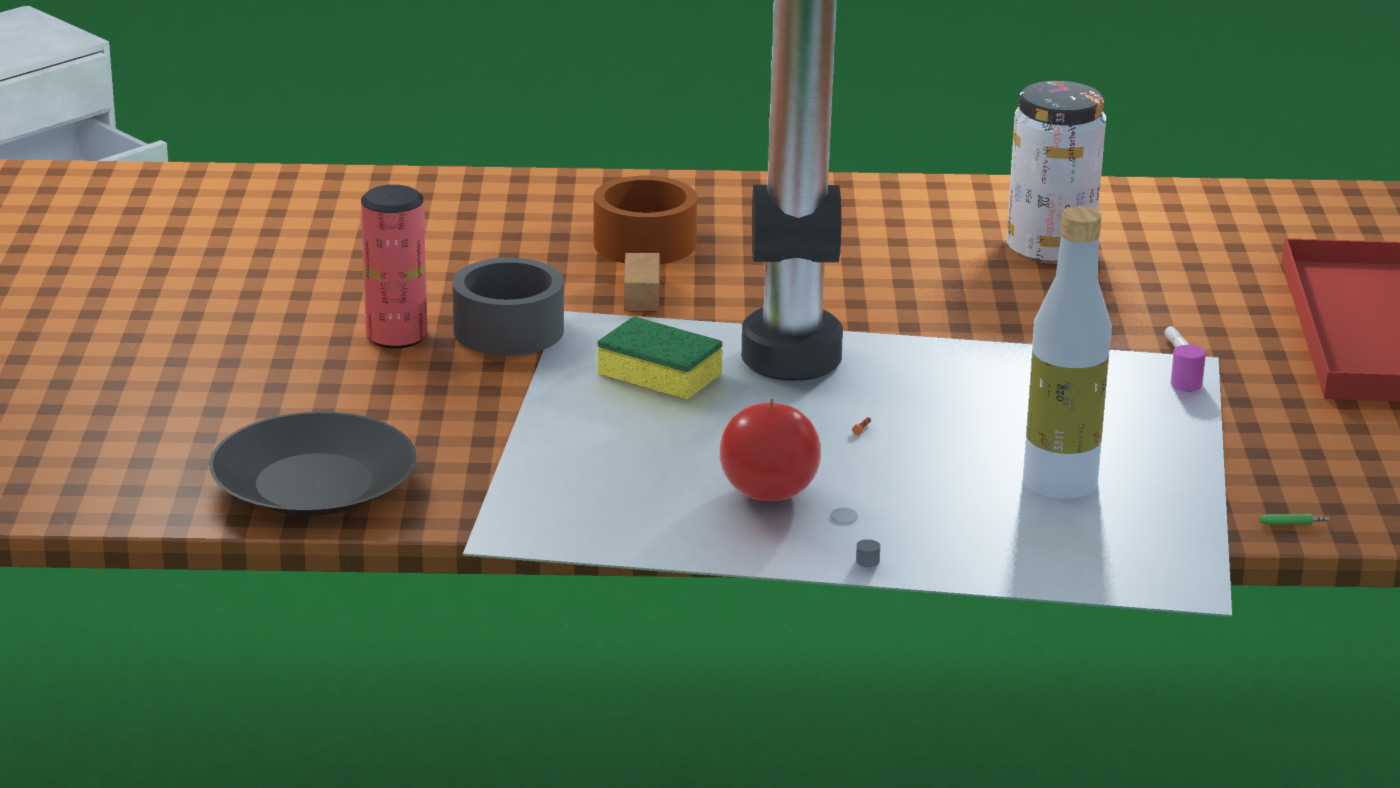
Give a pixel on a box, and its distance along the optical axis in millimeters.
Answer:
(641, 282), 2643 millimeters

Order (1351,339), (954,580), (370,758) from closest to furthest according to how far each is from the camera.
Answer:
1. (954,580)
2. (1351,339)
3. (370,758)

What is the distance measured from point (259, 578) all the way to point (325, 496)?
1.184 meters

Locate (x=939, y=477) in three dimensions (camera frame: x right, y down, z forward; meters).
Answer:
(0.191, 0.066, 2.390)

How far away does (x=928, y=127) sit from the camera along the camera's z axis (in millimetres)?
4763

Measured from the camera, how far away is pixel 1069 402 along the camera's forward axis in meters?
2.324

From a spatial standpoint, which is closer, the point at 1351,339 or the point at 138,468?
the point at 138,468

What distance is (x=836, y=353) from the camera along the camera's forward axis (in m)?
2.544

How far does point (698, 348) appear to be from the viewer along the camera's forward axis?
2516 mm

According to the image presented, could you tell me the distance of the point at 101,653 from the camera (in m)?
3.348

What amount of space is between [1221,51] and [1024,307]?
253.3cm

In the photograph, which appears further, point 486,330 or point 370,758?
point 370,758

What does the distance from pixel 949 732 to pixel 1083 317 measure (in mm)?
1029

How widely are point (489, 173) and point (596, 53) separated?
7.006ft

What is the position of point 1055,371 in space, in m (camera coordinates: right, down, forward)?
(0.274, -0.017, 2.315)

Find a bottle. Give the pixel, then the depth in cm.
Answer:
(1069, 368), 231.1 cm

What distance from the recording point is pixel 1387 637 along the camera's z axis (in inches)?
134.71

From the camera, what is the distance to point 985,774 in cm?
316.5

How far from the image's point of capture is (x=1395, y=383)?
2.517 meters
